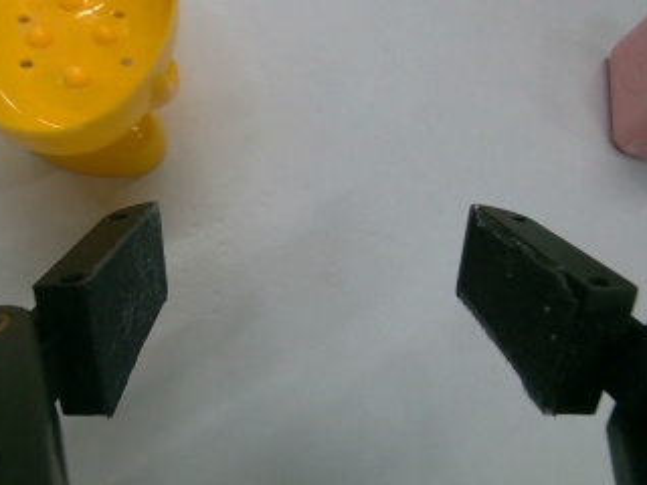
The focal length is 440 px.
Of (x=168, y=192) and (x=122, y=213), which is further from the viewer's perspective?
(x=168, y=192)

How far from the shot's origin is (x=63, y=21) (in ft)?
0.476

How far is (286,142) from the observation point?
0.178 metres

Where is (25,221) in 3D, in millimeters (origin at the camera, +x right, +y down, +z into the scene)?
(-98, -7, 135)

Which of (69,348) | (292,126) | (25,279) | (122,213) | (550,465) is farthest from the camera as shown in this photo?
(292,126)

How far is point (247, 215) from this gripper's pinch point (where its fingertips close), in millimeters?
57

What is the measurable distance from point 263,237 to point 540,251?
0.309ft

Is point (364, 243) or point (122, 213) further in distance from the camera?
point (364, 243)

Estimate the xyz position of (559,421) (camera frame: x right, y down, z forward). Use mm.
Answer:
(82, 63, 160)

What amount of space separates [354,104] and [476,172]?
0.062 meters

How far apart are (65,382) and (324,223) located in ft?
0.358

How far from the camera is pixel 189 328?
0.447 ft

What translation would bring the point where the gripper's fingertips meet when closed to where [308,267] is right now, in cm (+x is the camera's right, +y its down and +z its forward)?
(-0.1, 1.4, 4.9)

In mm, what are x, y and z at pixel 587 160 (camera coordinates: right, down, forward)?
(127, -40, 224)

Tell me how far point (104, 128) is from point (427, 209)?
0.412 ft

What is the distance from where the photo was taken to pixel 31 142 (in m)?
0.103

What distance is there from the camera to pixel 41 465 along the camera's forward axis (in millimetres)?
46

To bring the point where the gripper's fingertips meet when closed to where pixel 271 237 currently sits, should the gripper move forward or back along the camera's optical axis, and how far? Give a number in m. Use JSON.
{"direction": "forward", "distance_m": 0.050}

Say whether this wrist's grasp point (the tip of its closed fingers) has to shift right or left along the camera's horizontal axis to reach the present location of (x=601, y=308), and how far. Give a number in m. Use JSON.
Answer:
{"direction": "right", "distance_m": 0.050}

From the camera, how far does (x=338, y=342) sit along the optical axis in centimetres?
14.9

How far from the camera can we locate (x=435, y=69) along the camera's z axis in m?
0.223

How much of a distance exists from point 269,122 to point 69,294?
12.7 cm

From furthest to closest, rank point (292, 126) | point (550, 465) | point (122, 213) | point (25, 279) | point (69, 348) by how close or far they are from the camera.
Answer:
point (292, 126) → point (550, 465) → point (25, 279) → point (122, 213) → point (69, 348)

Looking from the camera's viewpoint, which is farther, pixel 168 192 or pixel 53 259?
pixel 168 192

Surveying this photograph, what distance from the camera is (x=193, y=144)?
0.543 feet

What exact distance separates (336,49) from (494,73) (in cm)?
8.5

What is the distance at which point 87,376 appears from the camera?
0.239 feet
